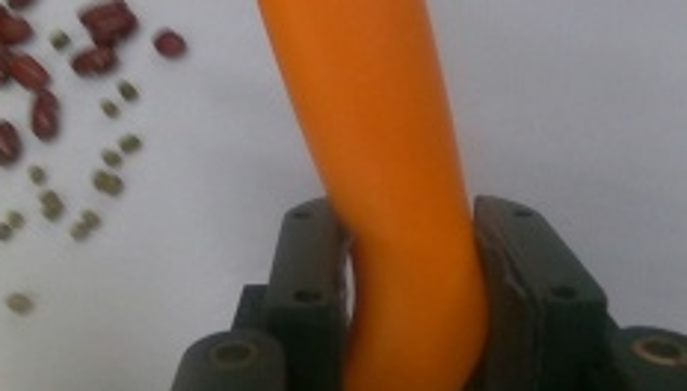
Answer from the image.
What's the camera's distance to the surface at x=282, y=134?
around 0.178 m
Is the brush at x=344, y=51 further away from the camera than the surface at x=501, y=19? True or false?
false
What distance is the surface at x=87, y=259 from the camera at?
around 0.169 m
